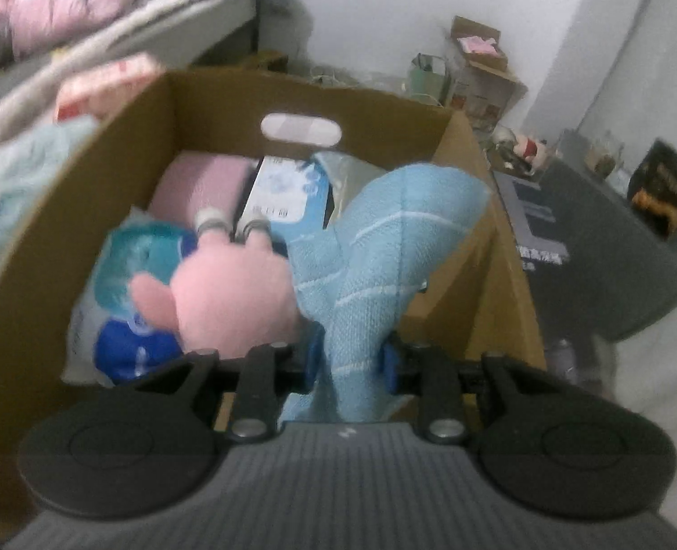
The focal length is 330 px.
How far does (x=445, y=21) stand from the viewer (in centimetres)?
129.2

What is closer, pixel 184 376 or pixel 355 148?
pixel 184 376

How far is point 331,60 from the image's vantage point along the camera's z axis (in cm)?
156.9

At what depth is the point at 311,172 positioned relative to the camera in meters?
0.293

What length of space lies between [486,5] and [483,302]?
72.26 inches

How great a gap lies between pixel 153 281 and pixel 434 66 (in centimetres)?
163.9

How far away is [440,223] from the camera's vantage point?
0.348ft

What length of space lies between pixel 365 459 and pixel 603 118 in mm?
1557

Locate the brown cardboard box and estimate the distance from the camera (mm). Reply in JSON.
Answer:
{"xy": [500, 291], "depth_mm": 148}

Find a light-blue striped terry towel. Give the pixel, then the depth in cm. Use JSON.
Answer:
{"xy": [378, 264], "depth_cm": 10.9}

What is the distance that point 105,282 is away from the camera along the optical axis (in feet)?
0.579

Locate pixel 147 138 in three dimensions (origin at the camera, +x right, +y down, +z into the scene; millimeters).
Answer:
(-164, -113, 233)

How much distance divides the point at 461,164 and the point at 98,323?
0.864 ft

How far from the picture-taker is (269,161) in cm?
29.8

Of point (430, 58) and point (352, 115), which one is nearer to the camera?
point (352, 115)

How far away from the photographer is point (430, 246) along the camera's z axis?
0.352 ft

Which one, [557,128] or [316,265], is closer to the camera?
[316,265]

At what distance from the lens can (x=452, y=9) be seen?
4.028 ft

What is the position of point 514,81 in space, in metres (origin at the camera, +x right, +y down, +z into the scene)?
(0.736, -0.805, 1.089)
